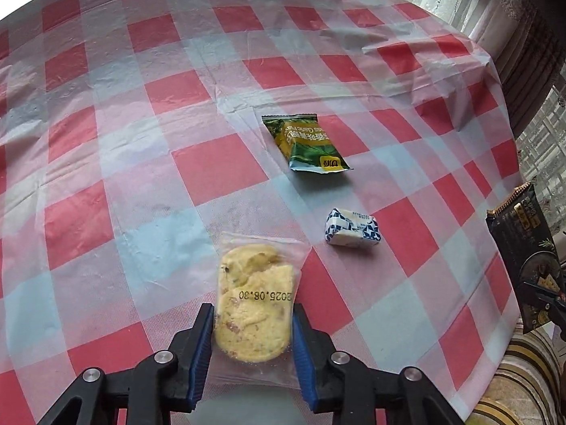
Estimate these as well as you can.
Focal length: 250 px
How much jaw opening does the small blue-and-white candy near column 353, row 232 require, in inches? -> 0.9 in
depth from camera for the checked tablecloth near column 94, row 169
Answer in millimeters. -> 161 mm
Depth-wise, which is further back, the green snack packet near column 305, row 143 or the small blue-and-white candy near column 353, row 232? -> The green snack packet
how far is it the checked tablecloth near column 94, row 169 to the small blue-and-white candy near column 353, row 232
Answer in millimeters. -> 195 mm
